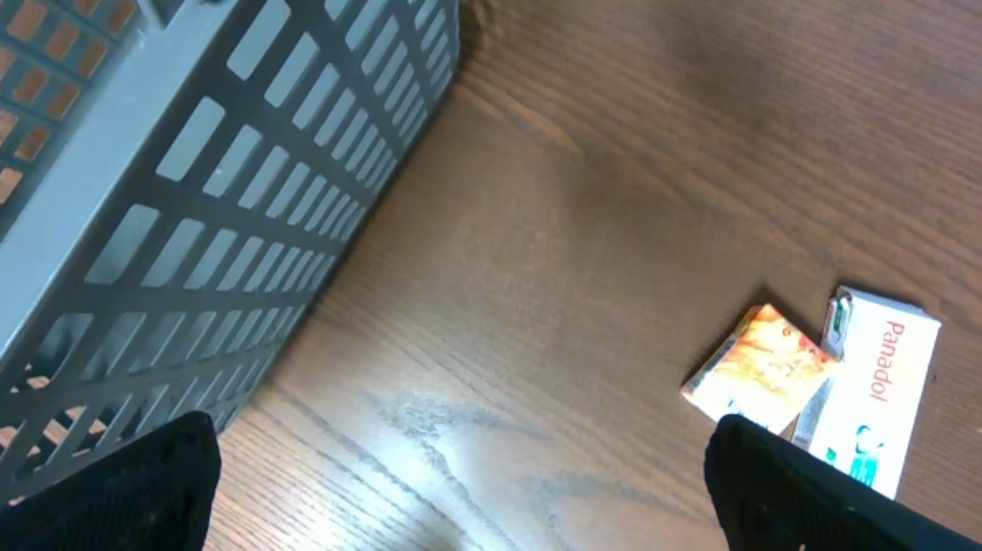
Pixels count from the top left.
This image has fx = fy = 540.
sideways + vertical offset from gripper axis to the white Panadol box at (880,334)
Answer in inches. 10.0 inches right, then 4.4 inches down
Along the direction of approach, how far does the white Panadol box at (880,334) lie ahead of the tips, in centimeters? 19.5 centimeters
